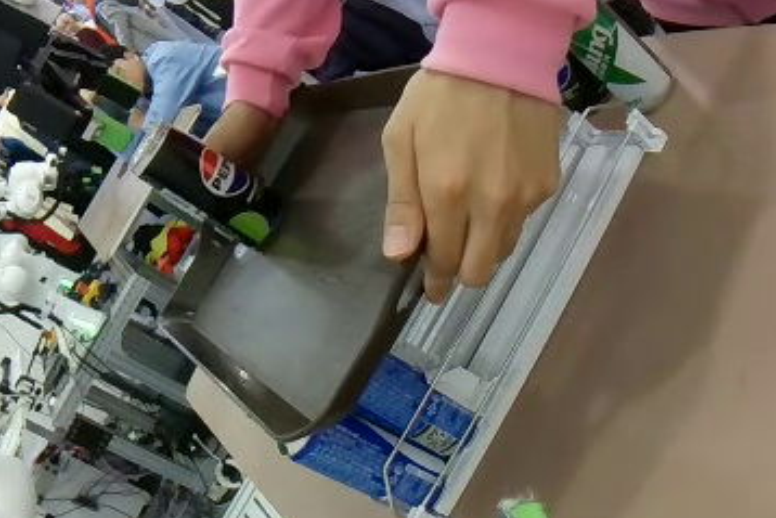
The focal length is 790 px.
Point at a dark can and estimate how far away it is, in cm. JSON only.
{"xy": [172, 161], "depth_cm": 65.6}
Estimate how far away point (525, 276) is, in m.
0.665
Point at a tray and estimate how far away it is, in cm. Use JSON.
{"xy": [293, 319], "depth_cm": 63.7}
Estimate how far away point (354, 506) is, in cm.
71.5
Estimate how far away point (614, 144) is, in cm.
64.6
